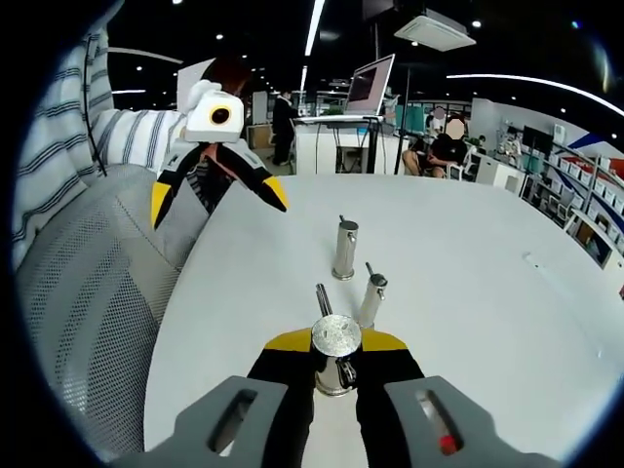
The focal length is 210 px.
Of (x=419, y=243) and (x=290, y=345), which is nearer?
(x=290, y=345)

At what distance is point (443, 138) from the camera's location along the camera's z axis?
193.2 cm

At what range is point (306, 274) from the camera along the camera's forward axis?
0.23 meters

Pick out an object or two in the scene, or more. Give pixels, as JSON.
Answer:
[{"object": "grey mesh chair", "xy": [87, 321]}]

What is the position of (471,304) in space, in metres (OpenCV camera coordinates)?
(0.171, 0.077, 0.189)

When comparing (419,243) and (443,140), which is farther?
(443,140)

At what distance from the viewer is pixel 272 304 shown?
0.19 metres

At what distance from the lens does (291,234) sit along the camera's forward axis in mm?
301

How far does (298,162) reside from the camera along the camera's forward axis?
78.72 inches

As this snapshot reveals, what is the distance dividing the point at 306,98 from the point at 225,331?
5.59 metres

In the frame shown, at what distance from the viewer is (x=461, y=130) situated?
1845 millimetres

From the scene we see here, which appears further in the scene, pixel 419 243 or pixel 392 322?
pixel 419 243

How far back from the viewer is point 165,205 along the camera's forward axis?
0.515 feet

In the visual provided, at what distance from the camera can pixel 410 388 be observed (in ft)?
0.17

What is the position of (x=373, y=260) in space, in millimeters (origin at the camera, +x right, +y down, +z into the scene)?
(62, 28, 257)

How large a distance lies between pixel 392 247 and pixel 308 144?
72.94 inches

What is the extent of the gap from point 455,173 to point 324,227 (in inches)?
90.97

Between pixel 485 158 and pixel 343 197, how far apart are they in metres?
3.51
